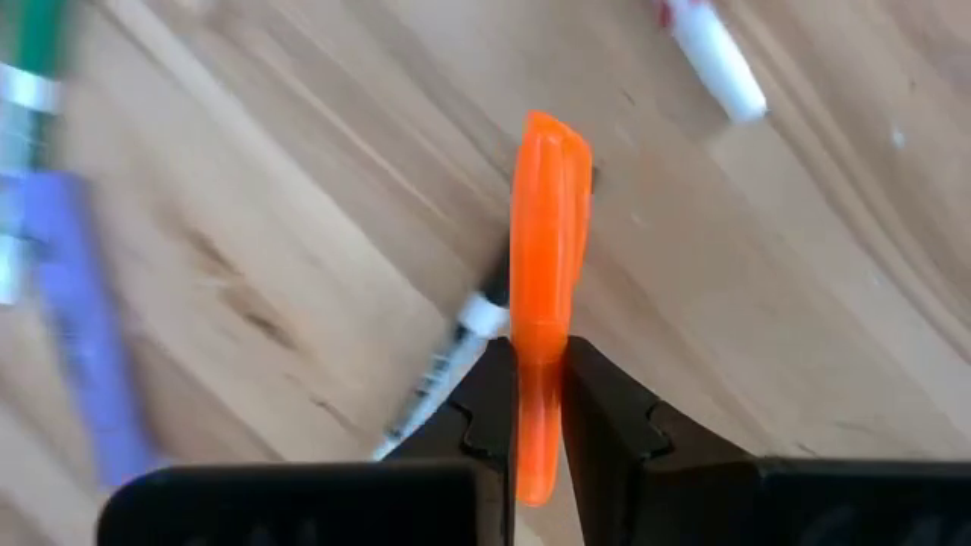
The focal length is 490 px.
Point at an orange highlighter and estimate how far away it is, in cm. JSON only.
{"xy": [554, 166], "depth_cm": 8.7}
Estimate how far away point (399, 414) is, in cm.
17.3
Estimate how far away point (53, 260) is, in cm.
16.9
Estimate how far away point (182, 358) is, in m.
0.187
